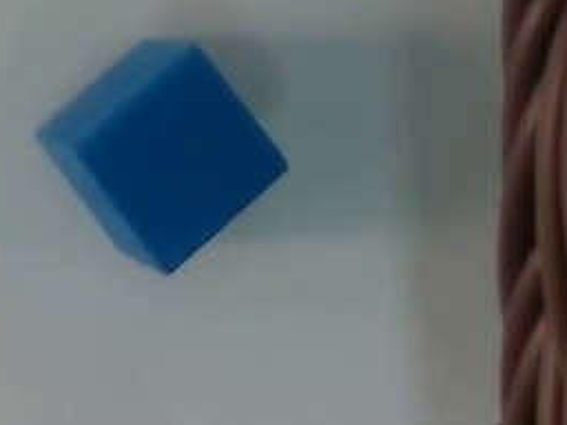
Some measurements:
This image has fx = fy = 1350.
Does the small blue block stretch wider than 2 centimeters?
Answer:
Yes.
